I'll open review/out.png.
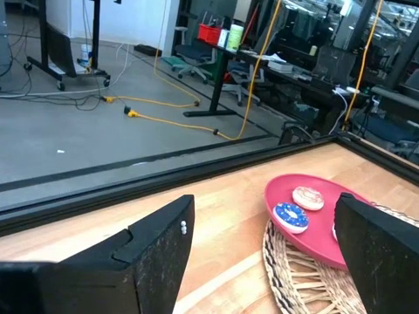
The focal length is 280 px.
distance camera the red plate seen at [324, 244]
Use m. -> 0.36 metres
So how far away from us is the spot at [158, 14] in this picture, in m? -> 4.63 metres
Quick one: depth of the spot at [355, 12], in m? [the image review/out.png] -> 3.19 metres
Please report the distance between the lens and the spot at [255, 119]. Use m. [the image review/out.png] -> 3.50 metres
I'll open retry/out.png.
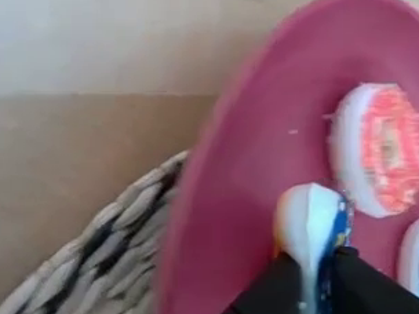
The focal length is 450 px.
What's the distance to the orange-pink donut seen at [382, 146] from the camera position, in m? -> 0.15 metres
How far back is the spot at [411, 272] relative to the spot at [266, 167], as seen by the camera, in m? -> 0.04 metres
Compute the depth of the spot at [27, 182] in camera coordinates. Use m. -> 0.10 metres
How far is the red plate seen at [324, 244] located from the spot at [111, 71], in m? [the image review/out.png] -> 3.90 metres
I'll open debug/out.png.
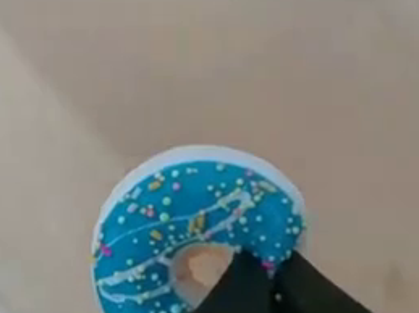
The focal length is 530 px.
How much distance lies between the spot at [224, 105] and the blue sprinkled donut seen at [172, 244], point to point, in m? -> 0.07 metres
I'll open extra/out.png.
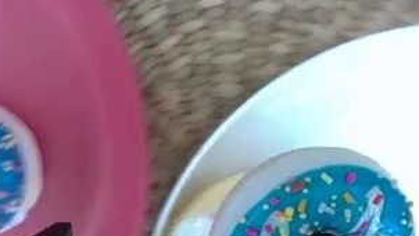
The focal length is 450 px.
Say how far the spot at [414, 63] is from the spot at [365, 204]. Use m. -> 0.08 metres
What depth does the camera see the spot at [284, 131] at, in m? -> 0.16 metres
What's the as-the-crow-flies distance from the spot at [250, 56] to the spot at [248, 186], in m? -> 0.08 metres
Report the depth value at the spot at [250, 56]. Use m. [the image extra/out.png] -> 0.17 metres
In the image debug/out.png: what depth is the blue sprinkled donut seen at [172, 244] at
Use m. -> 0.10 metres
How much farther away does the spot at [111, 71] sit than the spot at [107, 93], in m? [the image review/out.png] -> 0.69 metres
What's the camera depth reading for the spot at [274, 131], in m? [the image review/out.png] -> 3.34 metres
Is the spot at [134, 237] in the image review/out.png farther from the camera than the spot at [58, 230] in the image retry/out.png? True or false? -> false
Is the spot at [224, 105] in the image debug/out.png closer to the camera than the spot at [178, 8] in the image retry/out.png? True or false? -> false
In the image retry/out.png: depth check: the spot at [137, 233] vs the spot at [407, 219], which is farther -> the spot at [407, 219]
